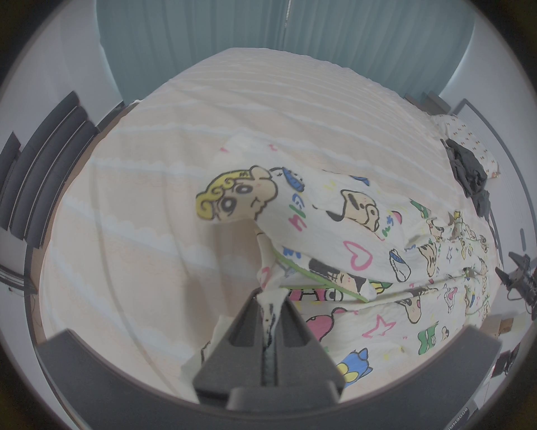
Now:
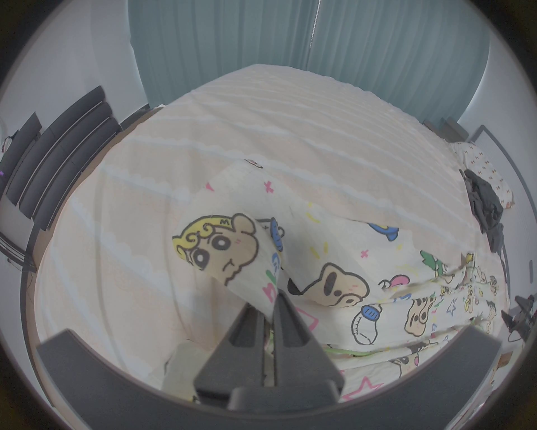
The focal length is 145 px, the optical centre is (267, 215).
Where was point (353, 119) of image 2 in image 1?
[331, 93]
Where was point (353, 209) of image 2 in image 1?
[333, 168]
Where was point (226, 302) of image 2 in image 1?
[230, 252]
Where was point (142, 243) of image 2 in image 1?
[144, 216]
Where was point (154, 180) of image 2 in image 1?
[148, 161]
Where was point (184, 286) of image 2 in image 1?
[189, 245]
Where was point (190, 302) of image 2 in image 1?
[196, 258]
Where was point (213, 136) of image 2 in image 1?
[199, 117]
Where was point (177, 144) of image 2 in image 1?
[165, 128]
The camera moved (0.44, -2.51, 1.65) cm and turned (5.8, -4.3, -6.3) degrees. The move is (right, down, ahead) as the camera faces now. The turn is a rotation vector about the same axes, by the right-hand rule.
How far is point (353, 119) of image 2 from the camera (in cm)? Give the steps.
Match in image 1: (331, 93)
Lens distortion: too large to triangulate
Depth by eye ≈ 28.9 cm
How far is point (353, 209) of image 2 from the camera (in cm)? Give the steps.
Match in image 1: (333, 168)
Lens distortion: too large to triangulate
Depth by eye ≈ 14.4 cm
